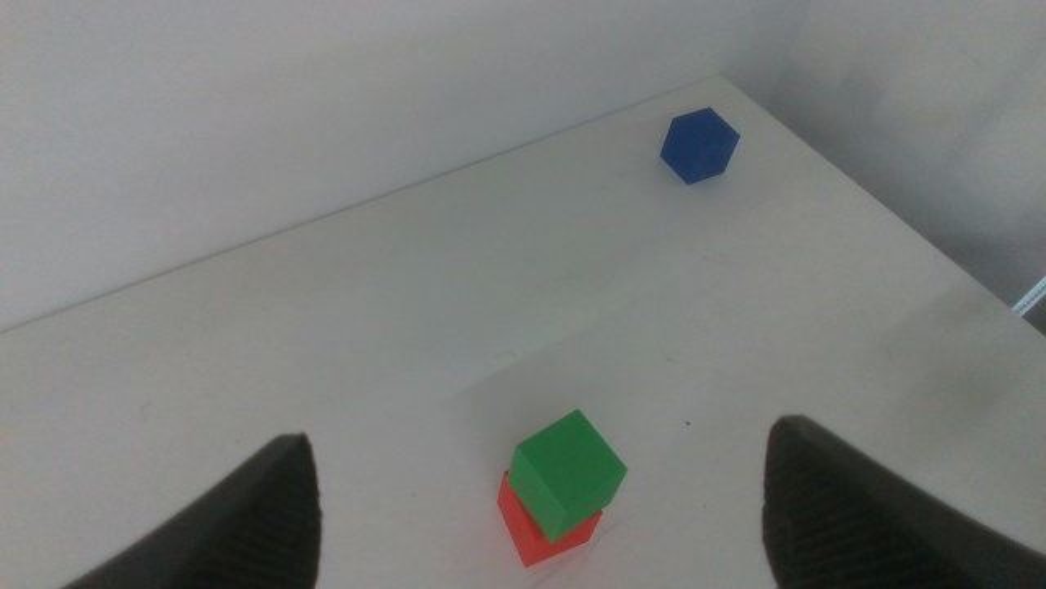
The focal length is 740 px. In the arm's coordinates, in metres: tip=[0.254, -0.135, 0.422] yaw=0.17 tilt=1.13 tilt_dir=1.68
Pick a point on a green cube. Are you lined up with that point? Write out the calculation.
Green cube: pixel (567, 468)
Going straight down, the gripper lands: below the image
Gap right in the image ≈ 0.049 m
Gap up in the image ≈ 0.159 m
Image right, in the arm's axes = (cos(yaw), sin(yaw)) = (cos(0.17), sin(0.17)) = (0.986, 0.169)
Image up, in the arm's axes = (-sin(yaw), cos(yaw)) = (-0.169, 0.986)
Move = gap right · image right + gap up · image up = 0.049 · (0.986, 0.169) + 0.159 · (-0.169, 0.986) = (0.021, 0.165) m
Target = tip + move = (0.254, -0.135) + (0.021, 0.165) = (0.275, 0.030) m
Length of the move = √(0.021² + 0.165²) = 0.166 m
Lined up (within 0.02 m)? 0.166 ≥ 0.02, so no
